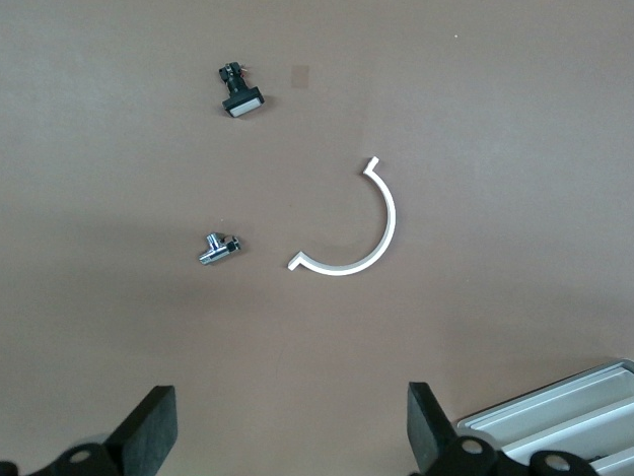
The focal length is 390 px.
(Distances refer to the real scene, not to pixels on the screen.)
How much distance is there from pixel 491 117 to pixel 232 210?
0.382m

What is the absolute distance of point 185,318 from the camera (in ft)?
1.903

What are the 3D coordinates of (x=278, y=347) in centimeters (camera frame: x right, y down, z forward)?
(-5.8, 16.5, 58.9)

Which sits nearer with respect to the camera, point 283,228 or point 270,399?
point 283,228

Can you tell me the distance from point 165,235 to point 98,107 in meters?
0.194

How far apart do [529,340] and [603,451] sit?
0.525 feet

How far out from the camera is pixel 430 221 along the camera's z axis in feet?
1.844

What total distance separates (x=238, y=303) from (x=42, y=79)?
0.403 metres

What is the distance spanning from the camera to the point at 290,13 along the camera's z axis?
1.699ft

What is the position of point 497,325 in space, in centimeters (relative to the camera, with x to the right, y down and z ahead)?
(27.2, 13.2, 58.7)

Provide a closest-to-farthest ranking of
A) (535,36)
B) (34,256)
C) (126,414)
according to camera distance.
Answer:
(535,36) → (34,256) → (126,414)

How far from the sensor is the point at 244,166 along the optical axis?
54.7 centimetres

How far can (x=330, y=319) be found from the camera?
0.583 m

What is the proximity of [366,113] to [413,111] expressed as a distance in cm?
6.4

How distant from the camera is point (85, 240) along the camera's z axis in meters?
0.561

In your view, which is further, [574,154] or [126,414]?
[126,414]

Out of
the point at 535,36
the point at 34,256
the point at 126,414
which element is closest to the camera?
the point at 535,36

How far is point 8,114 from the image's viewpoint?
1.749 feet

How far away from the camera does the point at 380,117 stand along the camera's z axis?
539 mm

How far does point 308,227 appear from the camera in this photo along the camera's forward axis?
0.561 m

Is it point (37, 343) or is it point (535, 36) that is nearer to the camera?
point (535, 36)

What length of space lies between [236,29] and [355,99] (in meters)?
0.181

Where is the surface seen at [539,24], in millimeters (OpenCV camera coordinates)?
(296, -284, 523)
